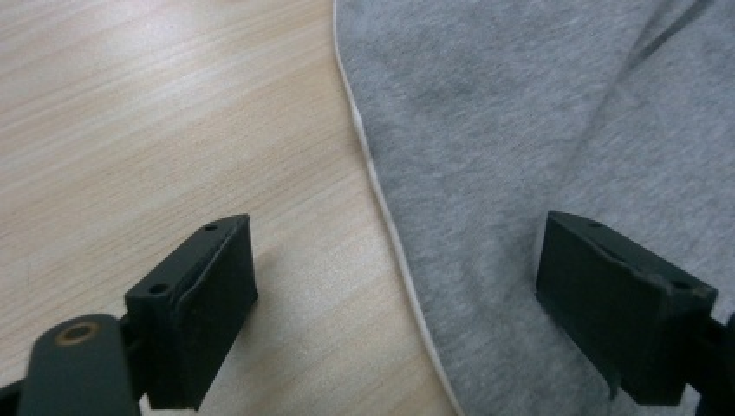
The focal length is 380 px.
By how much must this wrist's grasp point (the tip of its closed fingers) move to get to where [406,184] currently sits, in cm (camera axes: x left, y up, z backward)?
(-0.3, 1.5, -0.5)

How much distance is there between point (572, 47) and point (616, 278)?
112mm

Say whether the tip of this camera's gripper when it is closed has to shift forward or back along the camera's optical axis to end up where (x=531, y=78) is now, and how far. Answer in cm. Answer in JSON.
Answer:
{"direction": "forward", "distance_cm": 2.5}

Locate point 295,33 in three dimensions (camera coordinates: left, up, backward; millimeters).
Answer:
(29, 70, -151)

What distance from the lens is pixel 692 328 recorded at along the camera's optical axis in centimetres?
6.1

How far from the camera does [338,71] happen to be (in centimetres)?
14.2

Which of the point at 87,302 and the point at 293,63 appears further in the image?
the point at 293,63

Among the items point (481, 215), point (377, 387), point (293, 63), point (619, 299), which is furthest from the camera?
point (293, 63)

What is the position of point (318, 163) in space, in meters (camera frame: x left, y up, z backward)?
(0.016, 0.014, -0.123)

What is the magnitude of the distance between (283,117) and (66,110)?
7.8cm

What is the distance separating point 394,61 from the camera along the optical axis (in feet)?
0.47

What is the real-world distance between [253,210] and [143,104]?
6.3 centimetres

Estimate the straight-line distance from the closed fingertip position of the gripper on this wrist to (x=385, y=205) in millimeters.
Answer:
9

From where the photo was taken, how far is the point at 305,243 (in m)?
0.11

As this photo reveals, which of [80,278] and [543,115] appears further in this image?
[543,115]

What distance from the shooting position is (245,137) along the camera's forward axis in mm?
128

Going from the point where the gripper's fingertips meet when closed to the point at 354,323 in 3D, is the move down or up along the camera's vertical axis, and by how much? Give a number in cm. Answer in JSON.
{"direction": "down", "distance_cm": 2.3}

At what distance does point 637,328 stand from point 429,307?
0.158 ft

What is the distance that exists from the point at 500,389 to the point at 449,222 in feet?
0.16

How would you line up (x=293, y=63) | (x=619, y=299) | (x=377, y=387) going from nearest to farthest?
(x=619, y=299), (x=377, y=387), (x=293, y=63)

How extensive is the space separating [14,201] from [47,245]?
0.02 meters

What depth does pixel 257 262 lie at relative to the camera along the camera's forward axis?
0.11 m

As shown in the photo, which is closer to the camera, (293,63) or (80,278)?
(80,278)

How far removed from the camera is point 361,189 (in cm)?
11.9

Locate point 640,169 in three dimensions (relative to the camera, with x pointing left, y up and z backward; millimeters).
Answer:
(-86, 12, -118)

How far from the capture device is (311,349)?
97mm

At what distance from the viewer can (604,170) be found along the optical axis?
4.17 inches
